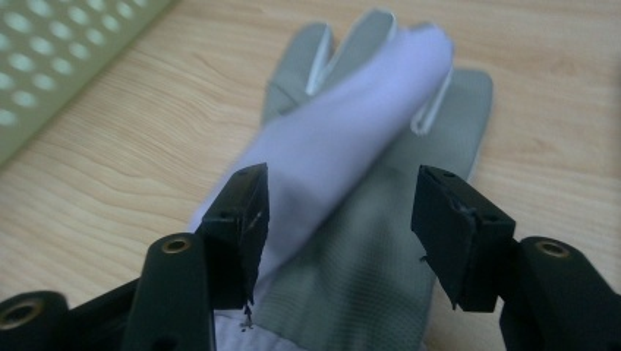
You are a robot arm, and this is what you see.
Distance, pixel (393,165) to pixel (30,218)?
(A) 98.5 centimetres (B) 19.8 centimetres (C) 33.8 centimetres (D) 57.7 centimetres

(B)

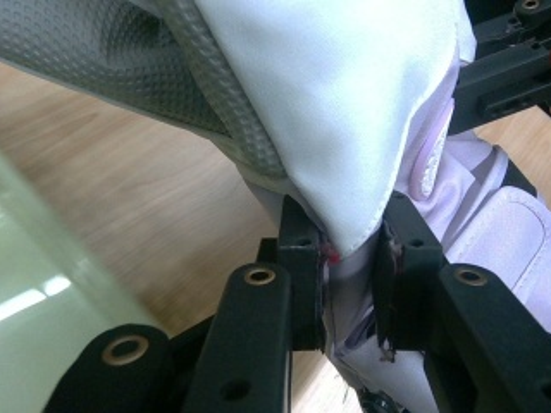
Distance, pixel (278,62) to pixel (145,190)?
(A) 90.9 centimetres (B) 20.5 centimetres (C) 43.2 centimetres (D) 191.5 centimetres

(B)

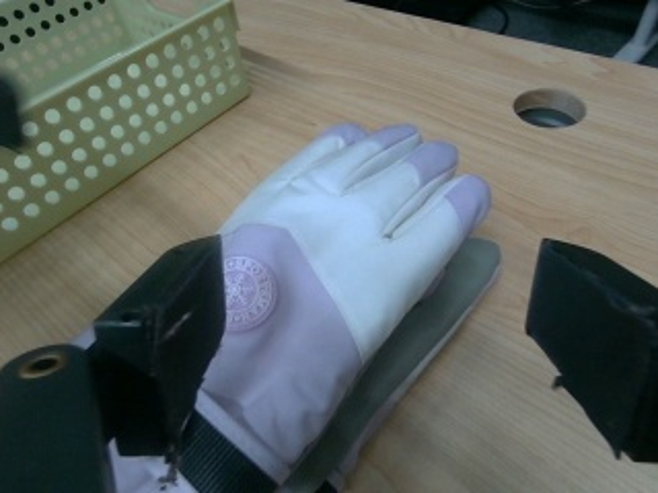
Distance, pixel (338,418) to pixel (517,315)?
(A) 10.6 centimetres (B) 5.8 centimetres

(A)

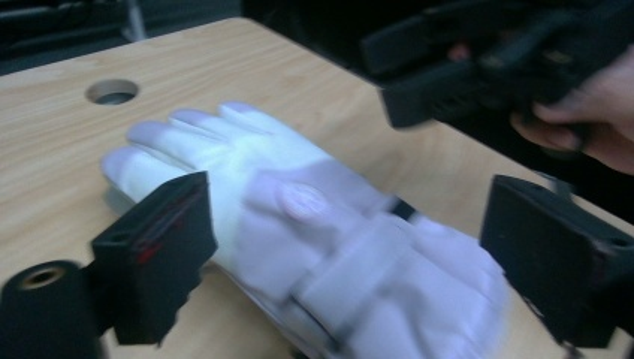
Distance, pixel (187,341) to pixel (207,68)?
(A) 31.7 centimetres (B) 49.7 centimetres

(A)

